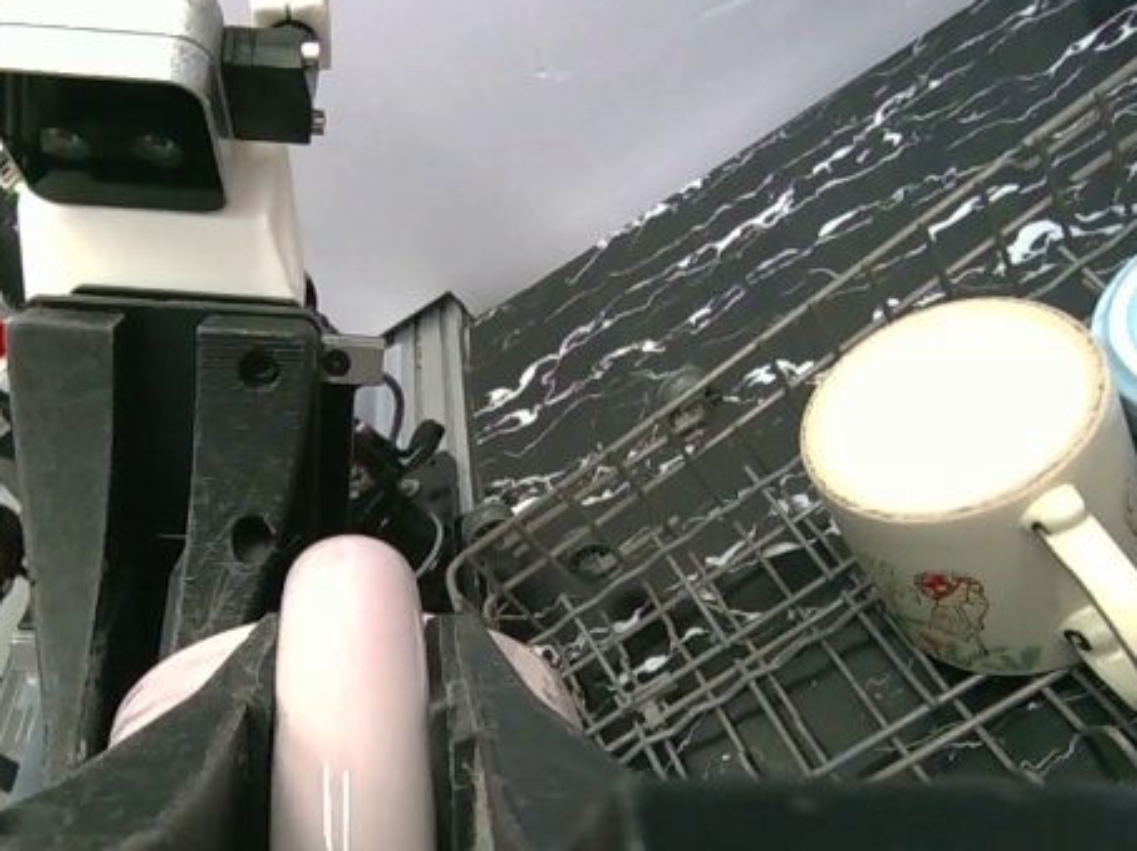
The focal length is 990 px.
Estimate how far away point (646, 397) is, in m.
0.645
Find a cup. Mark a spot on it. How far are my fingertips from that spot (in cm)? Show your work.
Where the fingertips would meet: at (372, 630), depth ≈ 14.9 cm
Cup: at (967, 445), depth ≈ 33.0 cm
Forward = object depth - fingertip depth = 33.0 - 14.9 = 18.1 cm
Right of the fingertips ≈ 19.1 cm
Down from the fingertips ≈ -4.1 cm
Distance = √(forward² + right² + down²) = √(18.1² + 19.1² + (-4.1)²) = 26.6 cm
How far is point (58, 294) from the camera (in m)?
0.199
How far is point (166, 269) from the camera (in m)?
0.207
